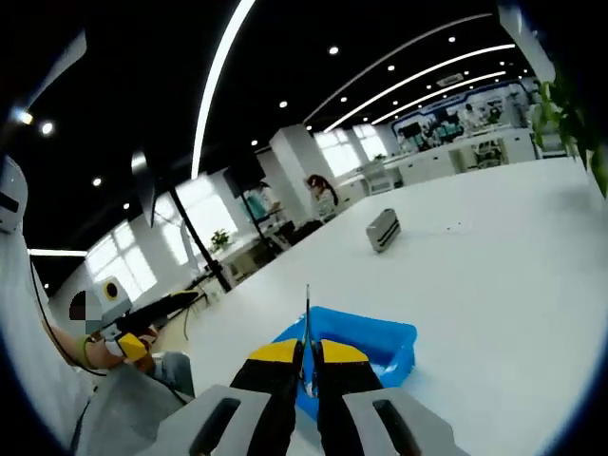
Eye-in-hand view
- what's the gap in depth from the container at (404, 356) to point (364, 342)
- Roughly 8.3 centimeters farther from the camera.
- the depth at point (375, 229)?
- Looks like 43.4 centimeters.
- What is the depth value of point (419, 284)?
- I'd say 28.2 centimeters.
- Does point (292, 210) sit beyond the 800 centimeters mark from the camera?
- No
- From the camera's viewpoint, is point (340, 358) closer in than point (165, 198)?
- Yes
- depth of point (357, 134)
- Somewhere near 496.2 centimeters.
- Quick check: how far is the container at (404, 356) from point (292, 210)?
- They're about 471.2 centimeters apart.
